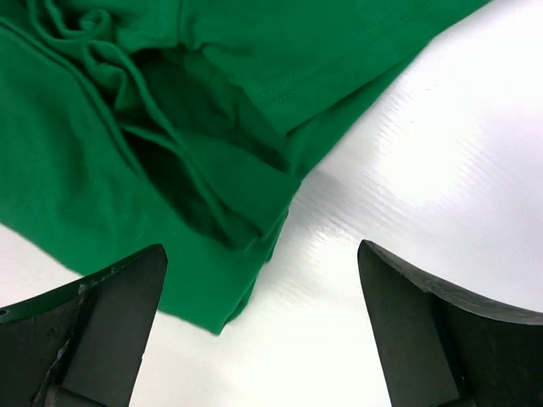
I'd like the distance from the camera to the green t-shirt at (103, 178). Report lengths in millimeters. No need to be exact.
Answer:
199
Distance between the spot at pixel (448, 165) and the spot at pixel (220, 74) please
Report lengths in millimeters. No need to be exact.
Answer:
134
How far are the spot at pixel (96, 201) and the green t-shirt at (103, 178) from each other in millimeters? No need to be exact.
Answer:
16
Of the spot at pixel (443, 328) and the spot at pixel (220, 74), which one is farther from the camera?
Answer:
spot at pixel (220, 74)
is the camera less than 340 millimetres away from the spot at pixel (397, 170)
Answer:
yes
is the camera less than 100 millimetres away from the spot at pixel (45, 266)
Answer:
no
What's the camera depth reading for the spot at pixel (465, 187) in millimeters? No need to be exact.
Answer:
187
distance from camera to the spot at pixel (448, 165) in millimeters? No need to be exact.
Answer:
184
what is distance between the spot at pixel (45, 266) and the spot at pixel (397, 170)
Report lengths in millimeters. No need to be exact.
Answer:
272
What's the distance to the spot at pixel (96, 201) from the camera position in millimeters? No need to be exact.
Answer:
204
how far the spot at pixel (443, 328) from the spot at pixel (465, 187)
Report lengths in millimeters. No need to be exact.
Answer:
137
